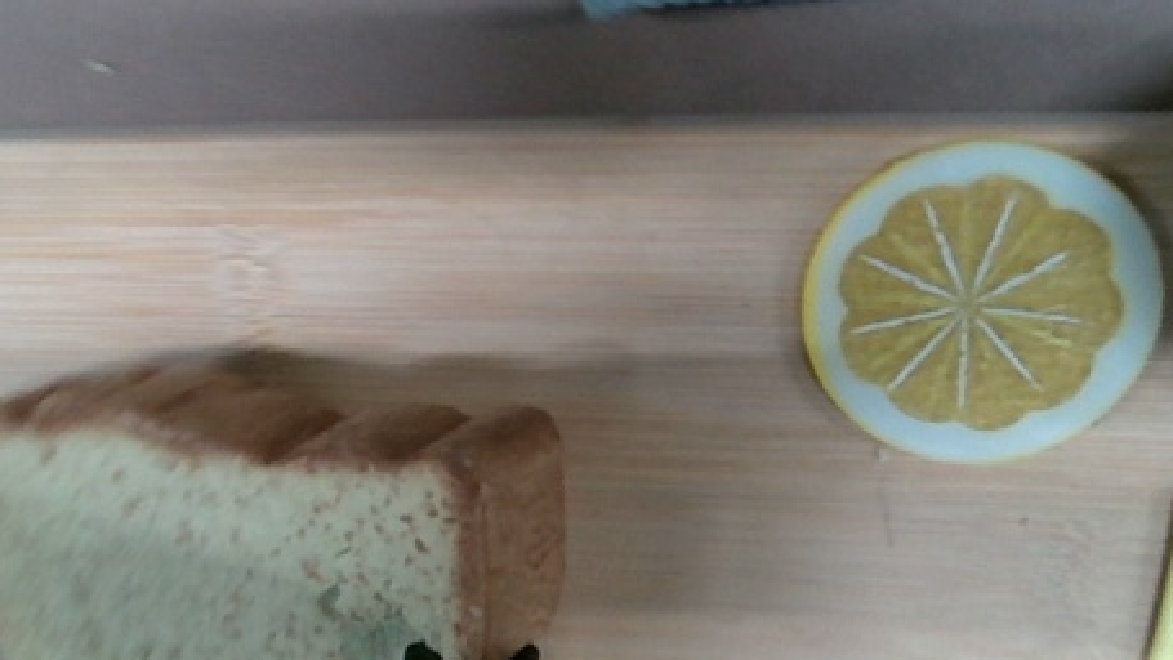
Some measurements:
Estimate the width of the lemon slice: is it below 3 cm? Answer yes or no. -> no
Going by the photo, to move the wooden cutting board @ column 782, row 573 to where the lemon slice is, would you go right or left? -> right
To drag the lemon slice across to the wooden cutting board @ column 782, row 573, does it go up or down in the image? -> down
